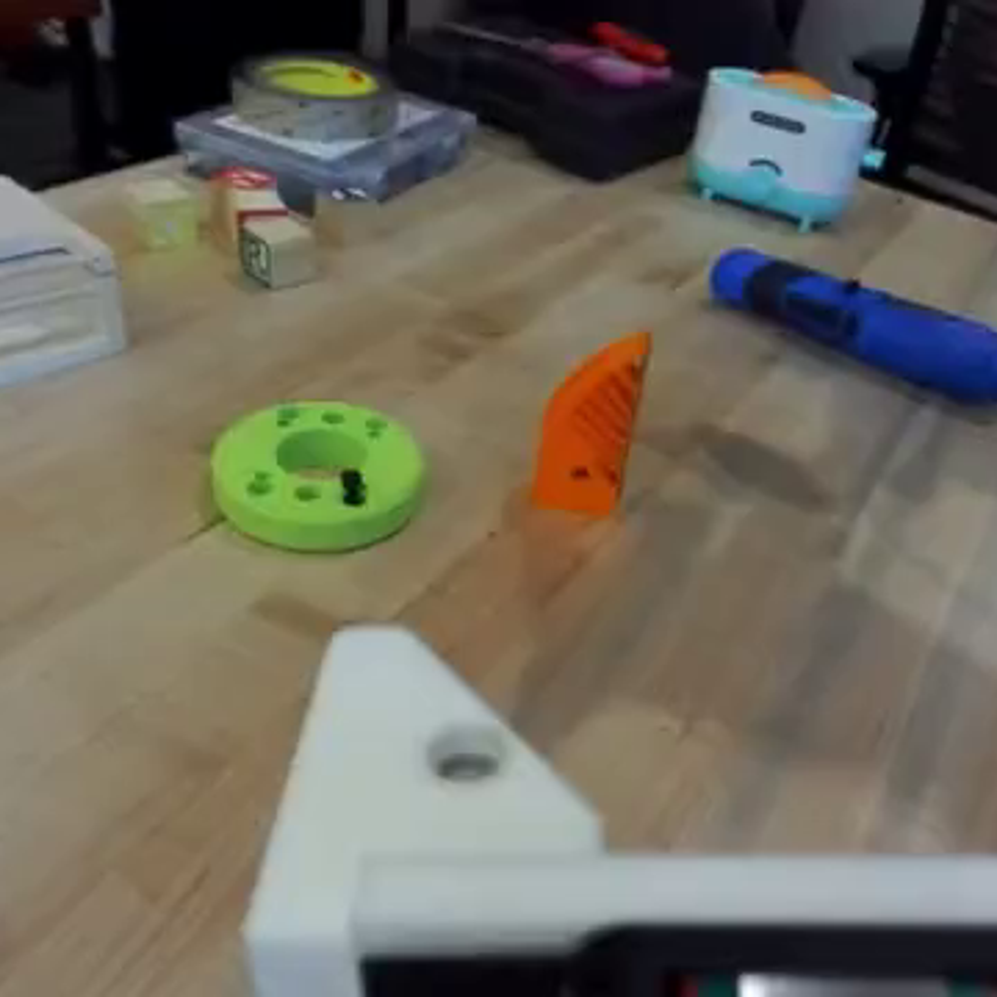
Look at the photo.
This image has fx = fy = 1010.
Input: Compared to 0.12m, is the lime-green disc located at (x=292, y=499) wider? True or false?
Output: false
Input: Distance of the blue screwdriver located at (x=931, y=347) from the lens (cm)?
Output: Roughly 59.2cm from the viewpoint.
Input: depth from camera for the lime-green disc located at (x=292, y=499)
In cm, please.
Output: I'd estimate 40.9cm.
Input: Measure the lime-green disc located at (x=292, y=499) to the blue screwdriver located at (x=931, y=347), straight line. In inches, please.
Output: approx 14.9in
